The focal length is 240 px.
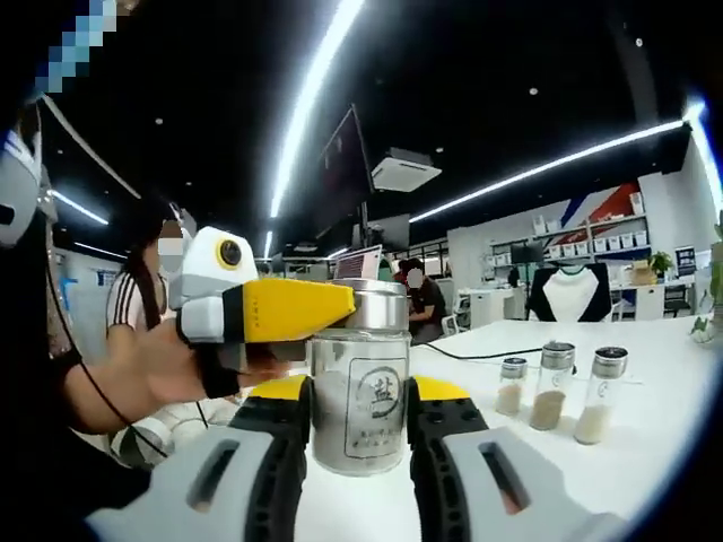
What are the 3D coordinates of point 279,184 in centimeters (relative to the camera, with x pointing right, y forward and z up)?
(-129.6, 359.6, 141.0)

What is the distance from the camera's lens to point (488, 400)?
347 millimetres

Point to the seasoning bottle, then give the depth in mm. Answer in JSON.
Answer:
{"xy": [362, 407], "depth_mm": 85}

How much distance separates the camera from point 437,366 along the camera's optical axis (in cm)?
57.8

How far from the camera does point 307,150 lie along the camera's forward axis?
2.823 m

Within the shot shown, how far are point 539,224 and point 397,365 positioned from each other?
570.3cm

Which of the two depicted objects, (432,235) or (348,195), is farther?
(432,235)

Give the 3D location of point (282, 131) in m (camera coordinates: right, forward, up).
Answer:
(-0.898, 2.393, 1.654)

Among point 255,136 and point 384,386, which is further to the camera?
point 255,136

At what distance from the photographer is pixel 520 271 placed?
339.8cm

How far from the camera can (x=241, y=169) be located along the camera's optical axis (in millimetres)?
3079

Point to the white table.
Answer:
[633, 452]

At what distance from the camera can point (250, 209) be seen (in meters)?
4.551

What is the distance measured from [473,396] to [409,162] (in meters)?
3.087

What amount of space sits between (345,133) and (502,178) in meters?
3.779

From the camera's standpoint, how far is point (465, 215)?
5.431 m

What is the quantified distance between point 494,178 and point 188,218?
6280mm

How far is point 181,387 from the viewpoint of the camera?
136mm

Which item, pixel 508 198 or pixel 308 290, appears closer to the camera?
pixel 308 290
